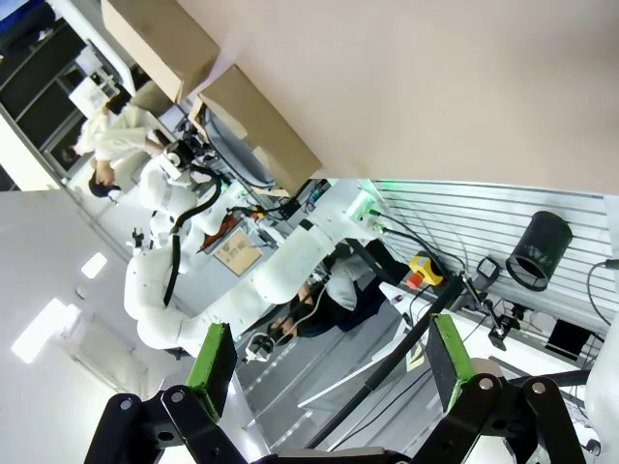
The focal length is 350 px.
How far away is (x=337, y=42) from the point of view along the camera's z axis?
1.072ft

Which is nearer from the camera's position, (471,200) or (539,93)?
(539,93)

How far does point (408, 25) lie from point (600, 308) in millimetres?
597

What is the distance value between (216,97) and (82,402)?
2.478 metres

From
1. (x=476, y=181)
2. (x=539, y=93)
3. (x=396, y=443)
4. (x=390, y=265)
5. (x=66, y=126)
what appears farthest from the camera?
(x=66, y=126)

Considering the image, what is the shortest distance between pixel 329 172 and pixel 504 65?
1.474 feet

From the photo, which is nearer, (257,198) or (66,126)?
(257,198)

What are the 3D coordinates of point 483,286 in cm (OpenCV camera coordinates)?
(40.2, 10.9, 74.7)

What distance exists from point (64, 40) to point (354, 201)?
6968mm

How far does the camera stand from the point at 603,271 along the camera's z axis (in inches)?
16.72

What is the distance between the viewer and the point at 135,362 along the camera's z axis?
3015 mm

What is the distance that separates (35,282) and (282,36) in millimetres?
3415

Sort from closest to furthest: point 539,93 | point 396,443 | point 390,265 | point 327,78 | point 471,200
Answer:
point 539,93, point 327,78, point 471,200, point 390,265, point 396,443

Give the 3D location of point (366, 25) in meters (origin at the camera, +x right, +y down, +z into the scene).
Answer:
(0.052, -0.195, 0.278)

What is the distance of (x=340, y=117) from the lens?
454mm

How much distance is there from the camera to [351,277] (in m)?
3.001

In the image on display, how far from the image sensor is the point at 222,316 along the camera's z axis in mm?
911

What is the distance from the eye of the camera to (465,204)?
0.635 metres

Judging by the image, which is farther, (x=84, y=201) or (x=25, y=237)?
(x=84, y=201)

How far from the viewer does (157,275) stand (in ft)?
3.200

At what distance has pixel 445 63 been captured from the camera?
251 mm

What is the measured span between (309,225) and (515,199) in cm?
53.4

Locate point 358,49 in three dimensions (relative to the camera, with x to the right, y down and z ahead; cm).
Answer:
(4.8, -18.9, 31.4)
